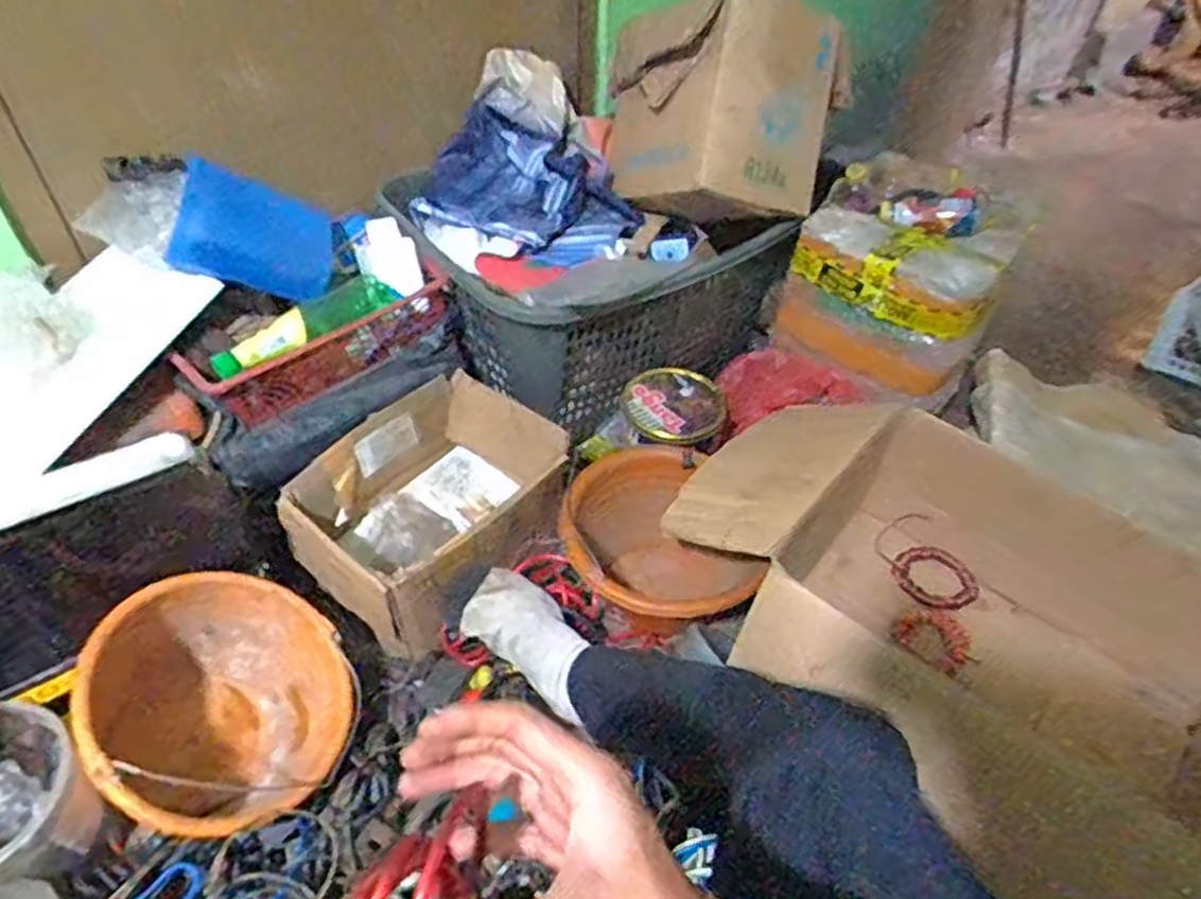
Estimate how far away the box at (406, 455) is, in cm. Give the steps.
Endpoints: (331, 595), (522, 404)
Physical size ≈ 34.2 cm
Size in pixels = √((522 − 331)² + (595 − 404)²) = 270 px
Focal length ≈ 780 px
Distance = focal length × physical size / size in pixels = 780 × 34.2 / 270 = 98.8 cm
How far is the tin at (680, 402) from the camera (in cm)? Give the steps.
Endpoints: (620, 406), (726, 407)
Physical size ≈ 14.9 cm
Size in pixels = √((726 − 620)² + (407 − 406)²) = 106 px
Distance = focal length × physical size / size in pixels = 780 × 14.9 / 106 = 109.6 cm
